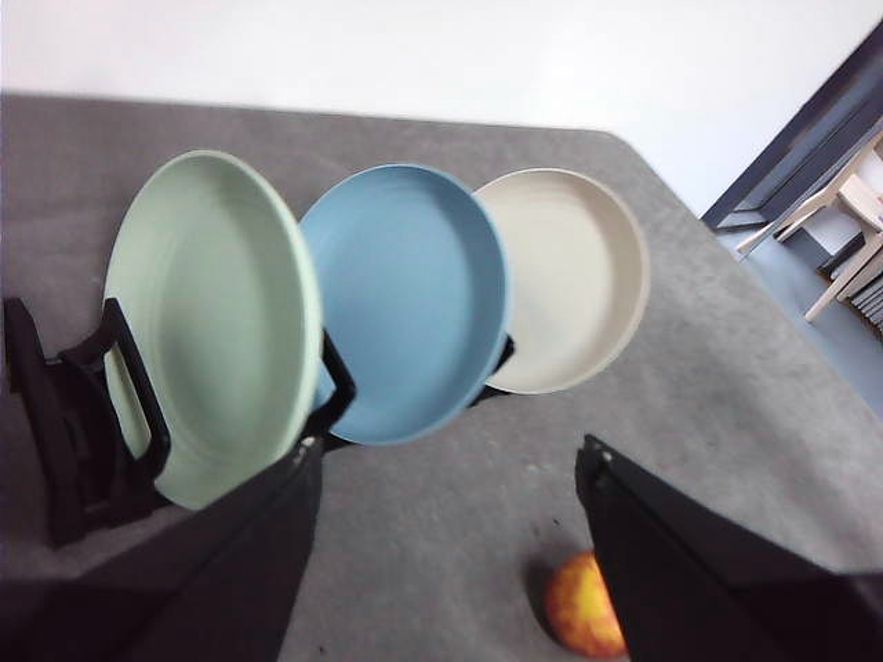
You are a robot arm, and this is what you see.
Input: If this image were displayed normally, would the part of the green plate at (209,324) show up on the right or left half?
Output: left
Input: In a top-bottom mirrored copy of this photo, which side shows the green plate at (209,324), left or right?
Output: left
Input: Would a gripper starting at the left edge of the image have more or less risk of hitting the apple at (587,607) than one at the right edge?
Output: less
